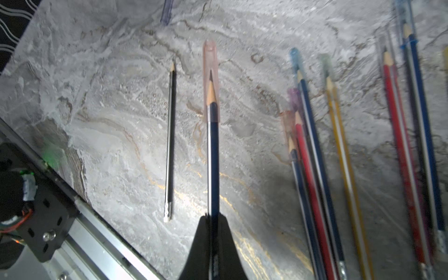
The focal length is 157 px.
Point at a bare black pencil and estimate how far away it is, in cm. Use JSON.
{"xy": [170, 143], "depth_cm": 18.6}
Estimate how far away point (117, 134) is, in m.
0.214
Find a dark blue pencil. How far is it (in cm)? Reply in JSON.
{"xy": [213, 157], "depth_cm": 9.1}
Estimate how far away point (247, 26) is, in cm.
19.2
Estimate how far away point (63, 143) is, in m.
0.238
